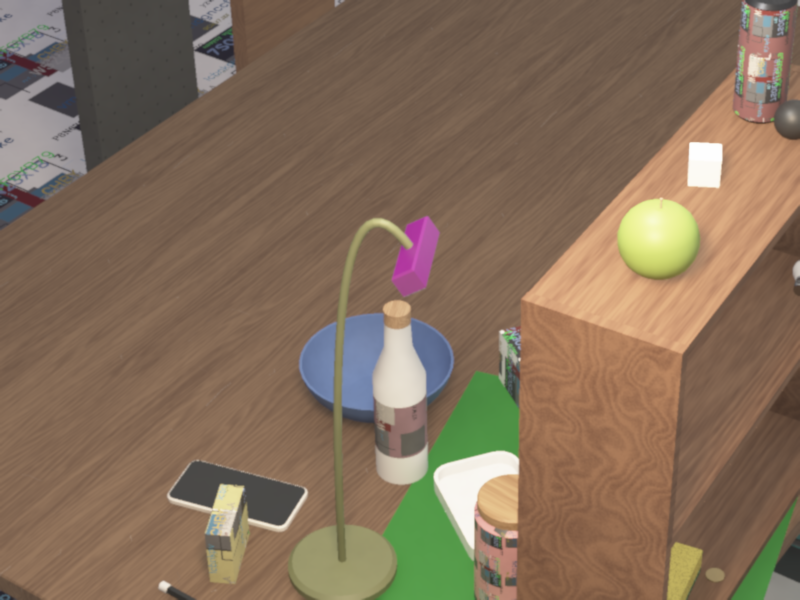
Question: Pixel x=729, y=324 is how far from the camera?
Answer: 2.01 metres

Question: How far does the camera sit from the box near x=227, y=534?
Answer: 2.02 metres

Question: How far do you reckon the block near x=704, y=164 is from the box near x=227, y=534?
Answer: 0.64 metres

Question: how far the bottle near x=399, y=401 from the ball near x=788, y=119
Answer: 0.54 metres

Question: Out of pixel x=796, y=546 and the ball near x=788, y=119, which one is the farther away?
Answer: pixel x=796, y=546

